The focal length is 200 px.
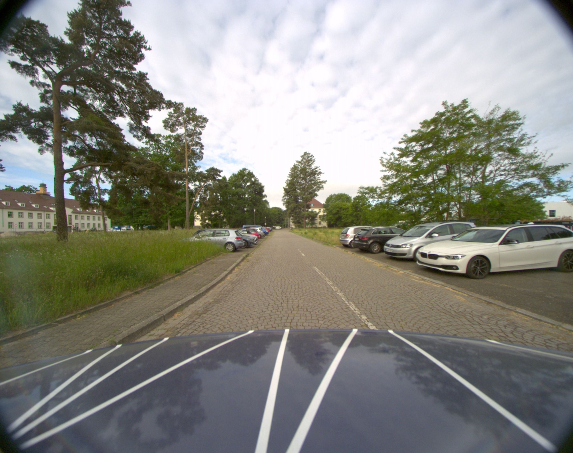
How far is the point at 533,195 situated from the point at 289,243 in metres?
18.8

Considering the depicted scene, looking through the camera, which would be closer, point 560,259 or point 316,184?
point 560,259

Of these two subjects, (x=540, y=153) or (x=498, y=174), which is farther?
(x=498, y=174)

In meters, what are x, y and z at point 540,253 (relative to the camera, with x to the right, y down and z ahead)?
(7.11, 0.70, 5.66)

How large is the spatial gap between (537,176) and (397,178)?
30.9 feet

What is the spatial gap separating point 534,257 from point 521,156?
50.8 ft

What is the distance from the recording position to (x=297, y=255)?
11.4 meters

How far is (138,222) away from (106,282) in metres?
81.9

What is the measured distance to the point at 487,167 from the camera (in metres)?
14.9

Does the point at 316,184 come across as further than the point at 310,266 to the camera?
Yes

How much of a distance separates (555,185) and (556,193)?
1.23m

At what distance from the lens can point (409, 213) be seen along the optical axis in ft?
49.0

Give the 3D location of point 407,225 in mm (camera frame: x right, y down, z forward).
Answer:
(9315, -256, 15603)

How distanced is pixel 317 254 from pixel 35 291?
10.1 meters

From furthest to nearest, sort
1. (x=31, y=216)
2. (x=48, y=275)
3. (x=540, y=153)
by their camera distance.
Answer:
(x=31, y=216) → (x=540, y=153) → (x=48, y=275)

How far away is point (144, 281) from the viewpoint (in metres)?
5.00

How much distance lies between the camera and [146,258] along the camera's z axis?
6.04m

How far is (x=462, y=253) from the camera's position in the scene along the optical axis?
5.80 meters

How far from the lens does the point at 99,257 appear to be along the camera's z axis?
498 cm

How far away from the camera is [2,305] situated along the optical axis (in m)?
3.15

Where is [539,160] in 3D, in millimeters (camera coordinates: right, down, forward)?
(18936, -5089, 15122)

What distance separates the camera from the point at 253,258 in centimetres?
1118

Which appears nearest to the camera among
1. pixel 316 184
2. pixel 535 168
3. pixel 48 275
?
pixel 48 275
